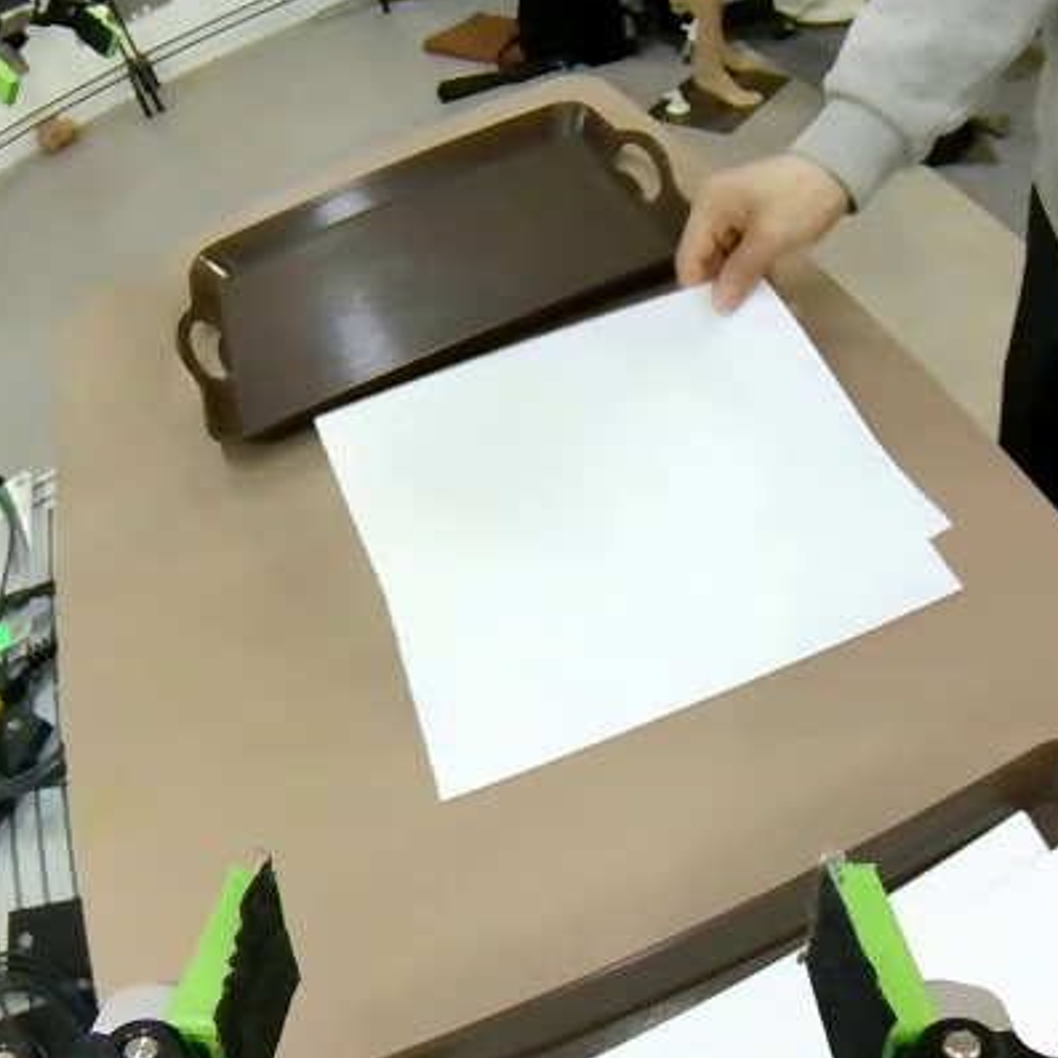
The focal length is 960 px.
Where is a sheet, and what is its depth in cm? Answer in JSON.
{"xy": [632, 513], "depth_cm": 55.8}
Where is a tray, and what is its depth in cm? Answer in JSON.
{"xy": [491, 238], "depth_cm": 74.0}
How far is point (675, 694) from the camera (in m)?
0.488
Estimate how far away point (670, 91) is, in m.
2.418
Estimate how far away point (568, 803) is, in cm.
46.8
